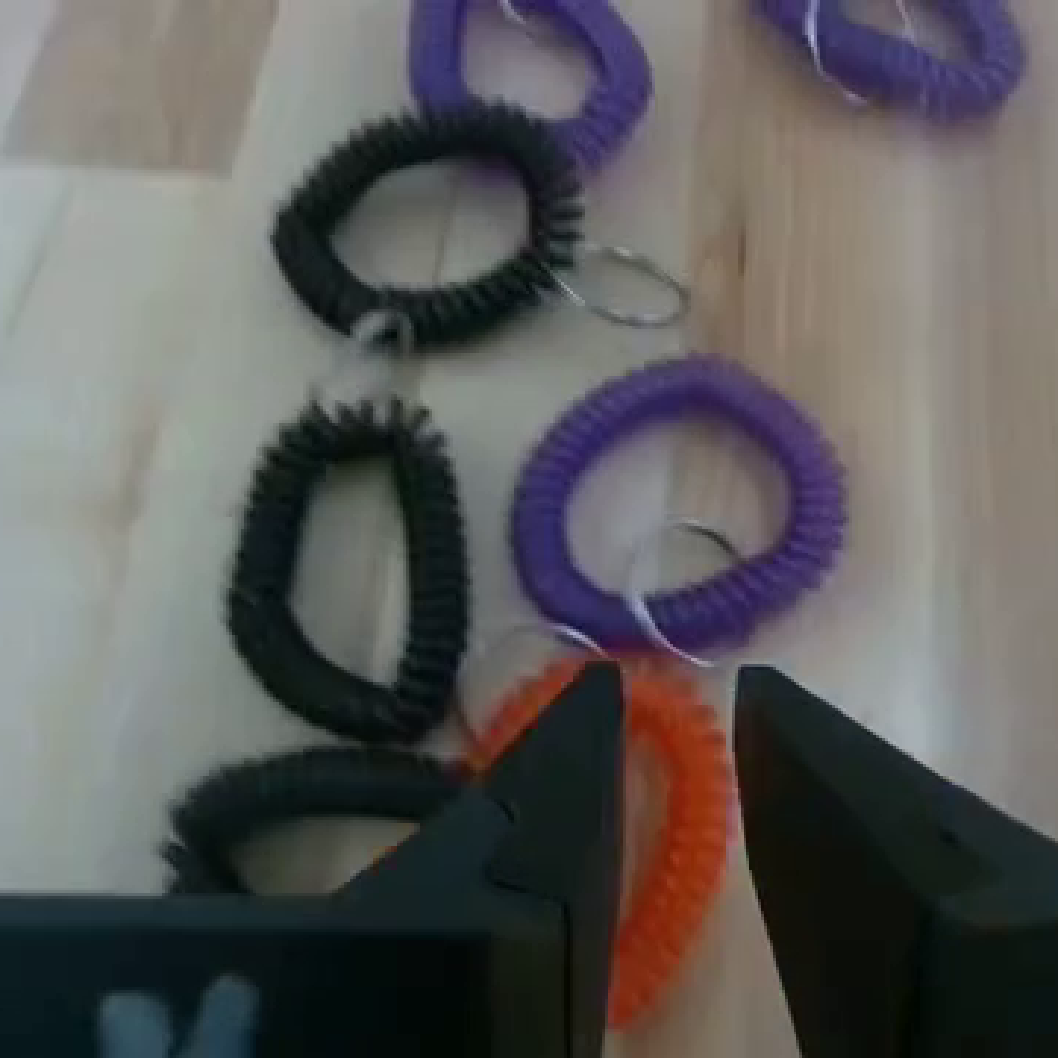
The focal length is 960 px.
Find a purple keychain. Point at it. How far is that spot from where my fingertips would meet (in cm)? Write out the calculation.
Where the fingertips would meet: at (678, 699), depth ≈ 10.9 cm
Purple keychain: at (697, 615), depth ≈ 14.7 cm
Forward = object depth - fingertip depth = 14.7 - 10.9 = 3.8 cm
Right of the fingertips ≈ 0.7 cm
Down from the fingertips ≈ -0.6 cm
Total distance = √(forward² + right² + down²) = √(3.8² + 0.7² + (-0.6)²) = 3.9 cm
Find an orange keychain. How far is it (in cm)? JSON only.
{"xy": [674, 736], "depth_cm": 14.2}
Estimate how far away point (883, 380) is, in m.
0.17
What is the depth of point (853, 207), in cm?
17.8
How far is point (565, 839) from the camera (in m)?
0.07
